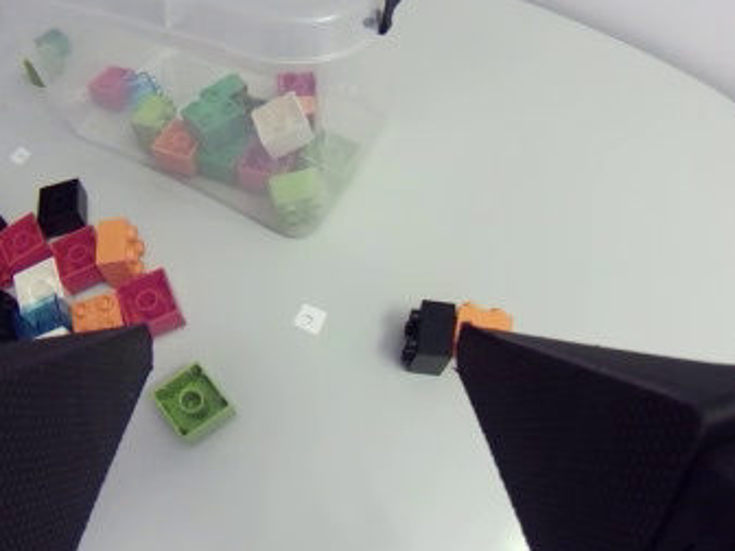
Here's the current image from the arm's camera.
Operator: How far back from the lens is the spot at pixel (534,53)?
Robot: 44.4 centimetres.
Operator: How far is the spot at pixel (22,81) away from the spot at pixel (694,123)?
Robot: 68.7 centimetres.
Operator: In this image, is the spot at pixel (184,434) over 30 centimetres away from the camera?
Robot: No.
Operator: Is the spot at pixel (694,123) at less than 90 centimetres from the camera?
Robot: Yes.
Operator: How far back from the lens is the spot at pixel (12,38)?
Robot: 41.5 centimetres.
Operator: From the camera's point of view, which is nearer: the spot at pixel (617,27) or the spot at pixel (22,81)?
Robot: The spot at pixel (22,81).
